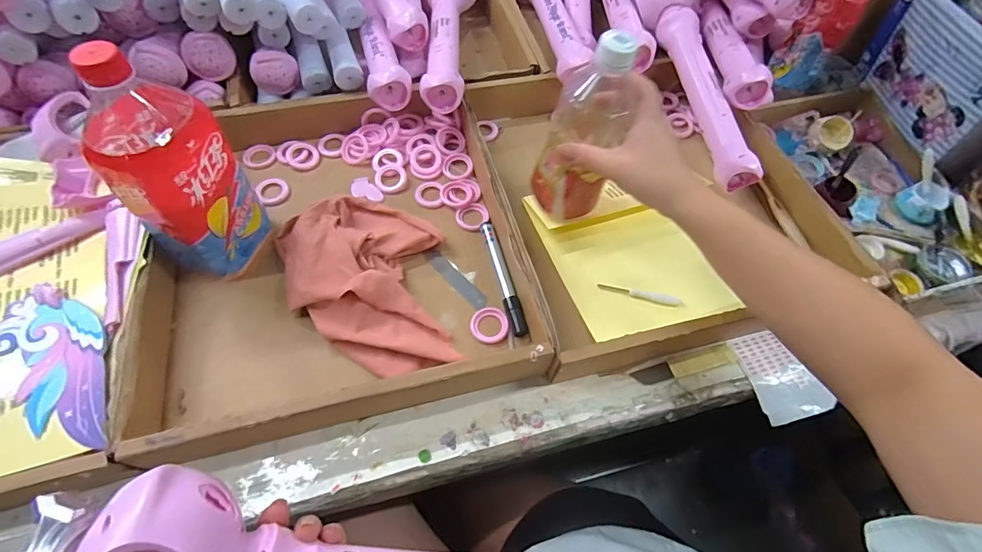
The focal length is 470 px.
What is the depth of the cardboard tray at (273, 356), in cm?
47.9
